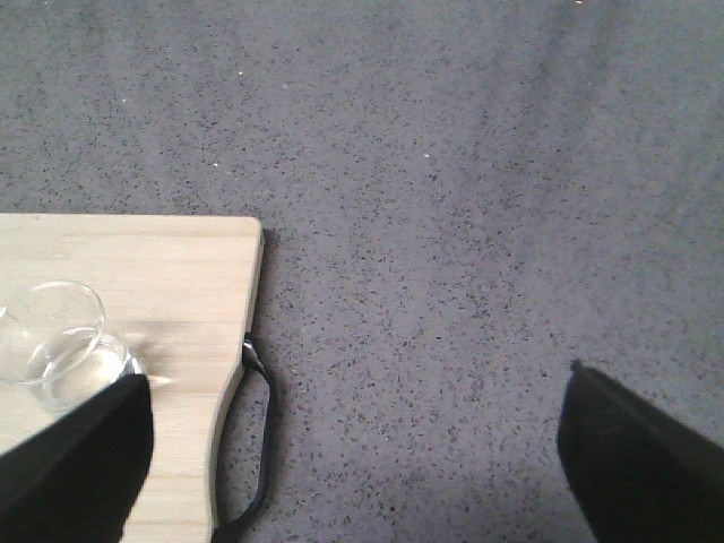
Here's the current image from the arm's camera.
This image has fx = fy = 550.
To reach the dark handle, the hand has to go left.
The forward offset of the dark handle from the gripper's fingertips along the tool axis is 16 cm.
